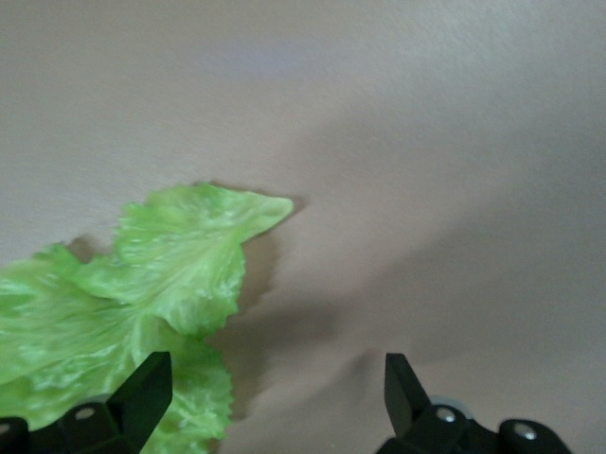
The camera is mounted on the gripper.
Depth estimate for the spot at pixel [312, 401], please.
16.6 cm.

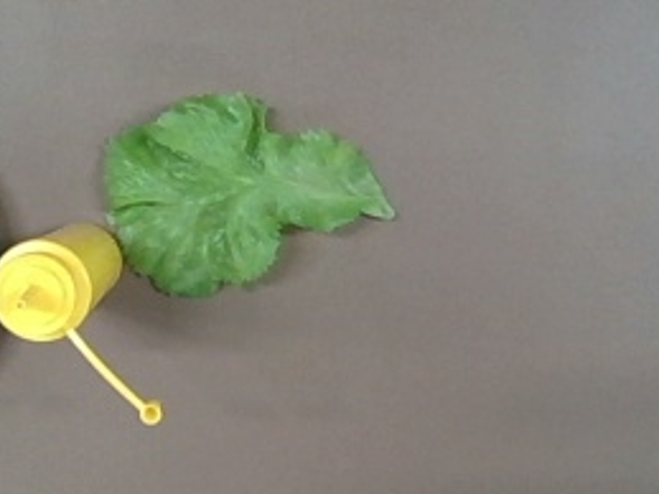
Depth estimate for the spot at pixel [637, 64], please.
60.7 cm.

